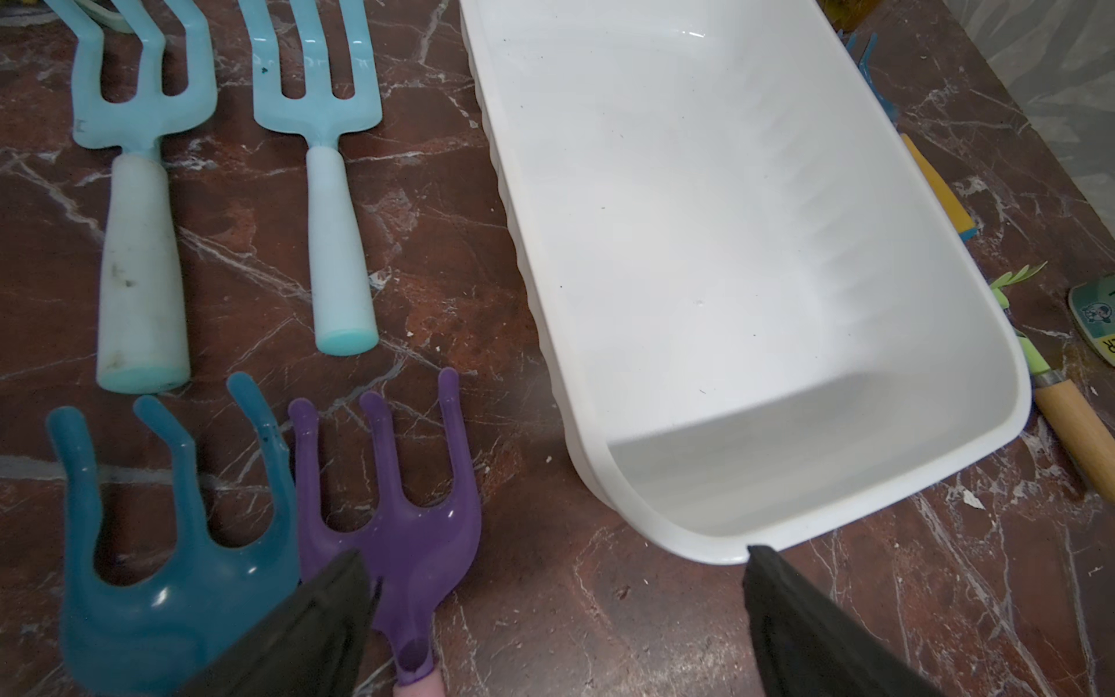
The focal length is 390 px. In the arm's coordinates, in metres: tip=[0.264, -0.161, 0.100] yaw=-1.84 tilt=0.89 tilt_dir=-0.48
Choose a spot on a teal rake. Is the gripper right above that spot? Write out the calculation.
Teal rake: at (164, 573)
Where the gripper would land: (504, 545)
Offset right in the picture: about -0.125 m
Offset up in the picture: about -0.006 m
Picture right, in the arm's axes = (cos(yaw), sin(yaw)) = (cos(-1.84), sin(-1.84)) = (-0.266, -0.964)
Picture up, in the arm's axes = (-sin(yaw), cos(yaw)) = (0.964, -0.266)
Move = offset right * picture right + offset up * picture up = -0.125 * (-0.266, -0.964) + (-0.006) * (0.964, -0.266) = (0.027, 0.122) m
New position = tip + move = (0.264, -0.161) + (0.027, 0.122) = (0.291, -0.039) m
Distance to move = sqrt(0.027^2 + 0.122^2) = 0.125 m
Lined up (within 0.02 m)? 0.125 >= 0.02, so no
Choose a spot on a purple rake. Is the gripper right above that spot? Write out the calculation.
Purple rake: at (393, 544)
Where the gripper would land: (504, 545)
Offset right in the picture: about -0.047 m
Offset up in the picture: about 0.002 m
Picture right, in the arm's axes = (cos(yaw), sin(yaw)) = (cos(-1.84), sin(-1.84)) = (-0.266, -0.964)
Picture up, in the arm's axes = (-sin(yaw), cos(yaw)) = (0.964, -0.266)
Move = offset right * picture right + offset up * picture up = -0.047 * (-0.266, -0.964) + 0.002 * (0.964, -0.266) = (0.014, 0.045) m
New position = tip + move = (0.264, -0.161) + (0.014, 0.045) = (0.278, -0.116) m
Distance to move = sqrt(0.014^2 + 0.045^2) = 0.047 m
Lined up (within 0.02 m)? 0.047 >= 0.02, so no
